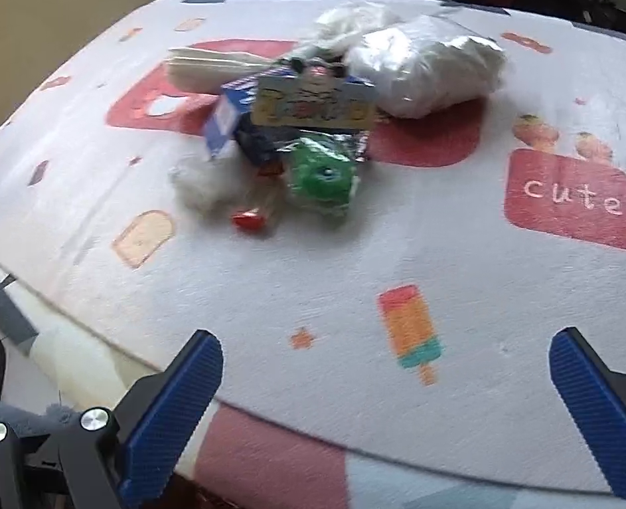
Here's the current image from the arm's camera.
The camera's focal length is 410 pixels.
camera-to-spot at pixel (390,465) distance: 16 cm
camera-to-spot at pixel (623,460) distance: 6 cm
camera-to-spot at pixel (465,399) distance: 17 cm
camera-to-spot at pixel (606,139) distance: 25 cm
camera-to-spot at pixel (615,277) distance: 18 cm
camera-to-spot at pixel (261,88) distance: 23 cm
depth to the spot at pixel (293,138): 24 cm
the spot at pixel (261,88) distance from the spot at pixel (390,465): 21 cm
